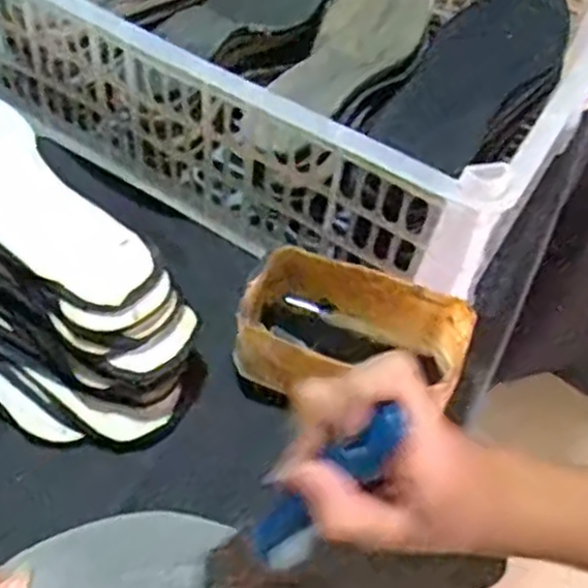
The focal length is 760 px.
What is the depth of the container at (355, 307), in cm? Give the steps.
Opposite edges: (237, 306), (461, 371)
True size ≈ 13.6 cm
Size in pixels = √((461 − 237)² + (371 − 306)²) = 233 px
Distance = focal length × true size / size in pixels = 760 × 13.6 / 233 = 44.4 cm
